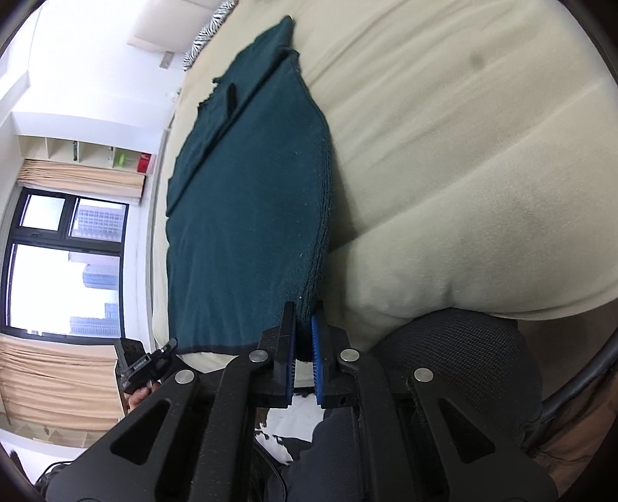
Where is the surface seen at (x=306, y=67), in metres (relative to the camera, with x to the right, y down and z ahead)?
(0.003, -0.214, 0.224)

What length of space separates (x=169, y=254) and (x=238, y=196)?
340 millimetres

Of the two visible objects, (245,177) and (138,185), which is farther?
(138,185)

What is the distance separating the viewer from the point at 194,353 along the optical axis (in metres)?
0.36

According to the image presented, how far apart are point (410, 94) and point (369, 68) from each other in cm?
5.8

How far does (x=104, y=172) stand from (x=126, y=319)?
162.4 cm

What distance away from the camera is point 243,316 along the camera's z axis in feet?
0.81

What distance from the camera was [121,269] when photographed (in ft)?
6.89

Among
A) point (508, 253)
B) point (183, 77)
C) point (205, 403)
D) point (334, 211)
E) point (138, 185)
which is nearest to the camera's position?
point (205, 403)

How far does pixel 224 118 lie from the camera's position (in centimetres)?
35.7

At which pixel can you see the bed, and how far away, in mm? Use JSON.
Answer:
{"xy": [463, 173], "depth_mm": 113}

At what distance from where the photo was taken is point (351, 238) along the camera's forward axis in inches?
6.83

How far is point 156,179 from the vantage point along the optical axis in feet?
5.29

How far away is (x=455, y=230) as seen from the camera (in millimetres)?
111

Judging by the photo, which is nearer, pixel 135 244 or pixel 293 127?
pixel 293 127

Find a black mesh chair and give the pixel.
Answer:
[463,366]

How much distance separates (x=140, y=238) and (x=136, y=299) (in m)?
0.68

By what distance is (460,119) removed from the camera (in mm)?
111

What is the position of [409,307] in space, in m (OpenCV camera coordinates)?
(0.064, 0.036, 0.133)
